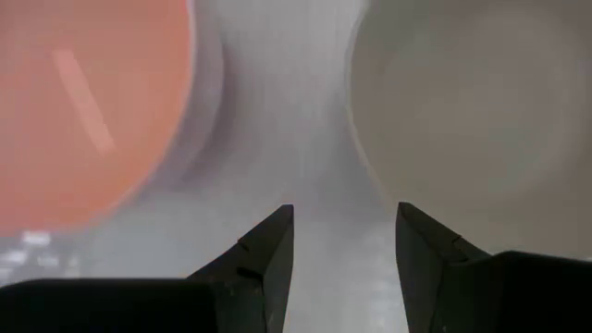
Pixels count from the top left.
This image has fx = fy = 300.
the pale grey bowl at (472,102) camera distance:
214 millimeters.
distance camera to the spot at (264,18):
240 millimeters.
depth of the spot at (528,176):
207 millimeters.
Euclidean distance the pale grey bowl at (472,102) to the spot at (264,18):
171 millimeters.
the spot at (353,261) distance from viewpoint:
222 millimeters.
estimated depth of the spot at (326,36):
232 millimeters.
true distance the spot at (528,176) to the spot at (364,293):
142 millimeters.
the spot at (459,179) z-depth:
213 millimeters.
